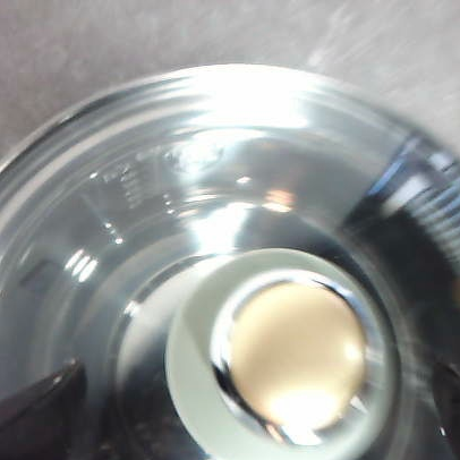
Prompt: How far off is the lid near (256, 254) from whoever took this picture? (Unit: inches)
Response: The depth is 6.6 inches.

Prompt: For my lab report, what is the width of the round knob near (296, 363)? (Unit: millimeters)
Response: I'd estimate 38 millimeters.

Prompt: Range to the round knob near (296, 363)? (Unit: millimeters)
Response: That's 142 millimeters.

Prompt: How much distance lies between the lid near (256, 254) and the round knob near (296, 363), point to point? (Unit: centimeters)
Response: My estimate is 4.1 centimeters.

